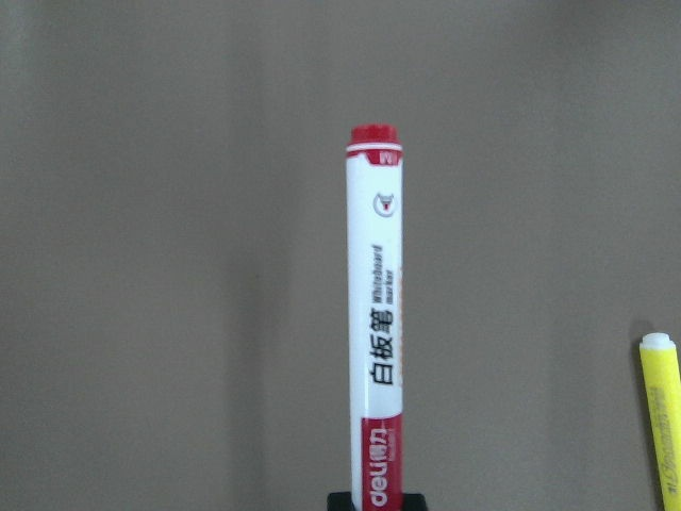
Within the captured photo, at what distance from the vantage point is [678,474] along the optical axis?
23.8 centimetres

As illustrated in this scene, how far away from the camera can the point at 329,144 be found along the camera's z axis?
0.804 feet

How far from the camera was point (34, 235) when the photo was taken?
241mm

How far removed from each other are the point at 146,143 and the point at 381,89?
11.9 centimetres

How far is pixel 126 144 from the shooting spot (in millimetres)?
243

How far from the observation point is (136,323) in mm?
243

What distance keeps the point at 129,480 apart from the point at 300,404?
0.302ft

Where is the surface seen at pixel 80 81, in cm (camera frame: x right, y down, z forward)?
(-12.8, -8.6, 24.2)

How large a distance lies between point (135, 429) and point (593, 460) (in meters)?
0.230

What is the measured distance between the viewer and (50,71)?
24.1cm

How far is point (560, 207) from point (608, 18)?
99 millimetres

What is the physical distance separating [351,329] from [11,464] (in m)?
0.212

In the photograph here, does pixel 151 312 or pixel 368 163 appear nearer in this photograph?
pixel 368 163

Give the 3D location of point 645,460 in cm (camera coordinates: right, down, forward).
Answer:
(15.5, 10.3, 25.0)

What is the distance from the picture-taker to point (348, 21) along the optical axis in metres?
0.245

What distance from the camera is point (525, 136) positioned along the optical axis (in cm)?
24.8

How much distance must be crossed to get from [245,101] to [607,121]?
0.182 meters

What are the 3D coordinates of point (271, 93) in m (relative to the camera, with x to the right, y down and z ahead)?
(-0.034, -0.081, 0.244)

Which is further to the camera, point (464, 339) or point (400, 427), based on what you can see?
point (464, 339)

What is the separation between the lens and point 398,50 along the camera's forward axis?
246 millimetres
